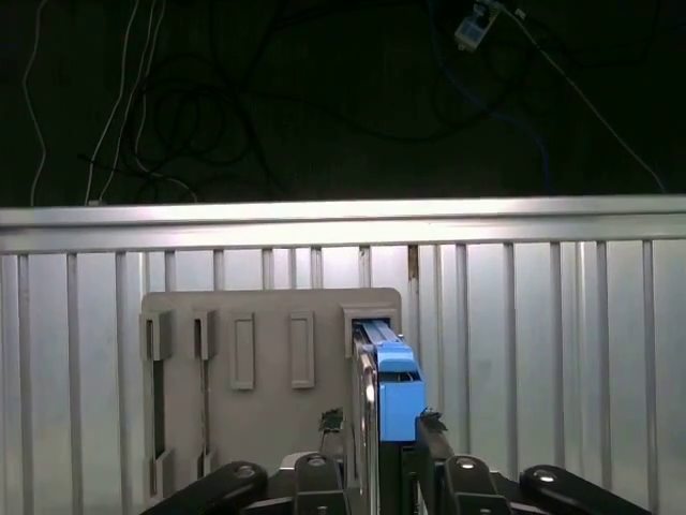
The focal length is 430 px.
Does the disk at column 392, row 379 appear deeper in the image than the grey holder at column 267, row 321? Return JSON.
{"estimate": false}
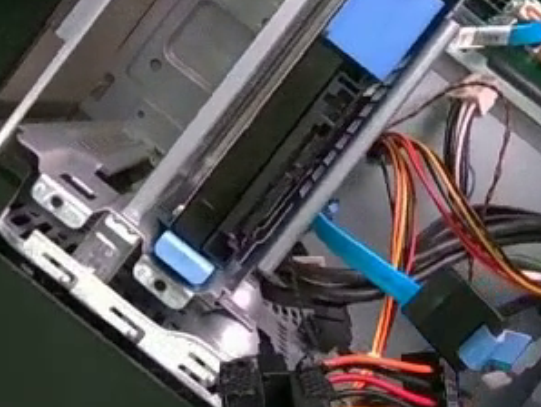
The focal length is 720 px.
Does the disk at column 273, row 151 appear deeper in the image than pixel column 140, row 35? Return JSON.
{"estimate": false}
